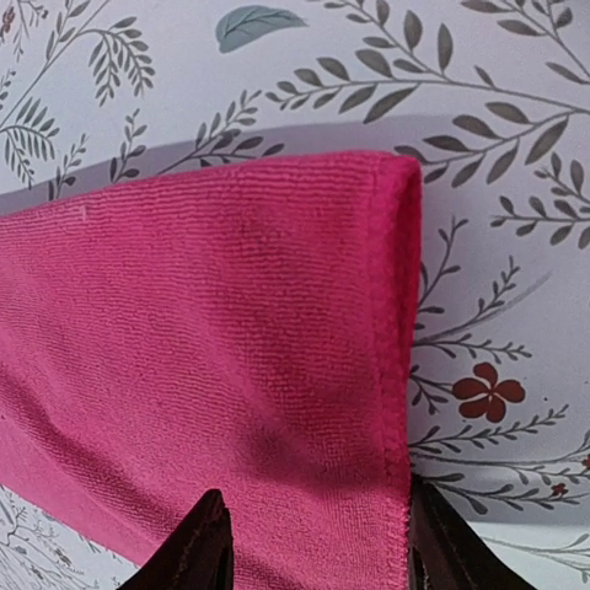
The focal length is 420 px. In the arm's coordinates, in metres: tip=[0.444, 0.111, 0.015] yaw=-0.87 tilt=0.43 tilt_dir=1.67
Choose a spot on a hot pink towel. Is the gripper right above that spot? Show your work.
Hot pink towel: pixel (141, 344)
Where the gripper would land: (326, 496)
Gap right in the picture ≈ -0.051 m
Gap up in the picture ≈ 0.036 m
Picture right, in the arm's axes = (cos(yaw), sin(yaw)) = (cos(-0.87), sin(-0.87)) = (0.645, -0.764)
Picture up, in the arm's axes = (-sin(yaw), cos(yaw)) = (0.764, 0.645)
Move = gap right × picture right + gap up × picture up = -0.051 × (0.645, -0.764) + 0.036 × (0.764, 0.645) = (-0.005, 0.062) m
New position = tip + move = (0.444, 0.111) + (-0.005, 0.062) = (0.439, 0.173) m
Length of the move = √((-0.005)² + 0.062²) = 0.062 m
Lined up (within 0.02 m)? 0.062 ≥ 0.02, so no
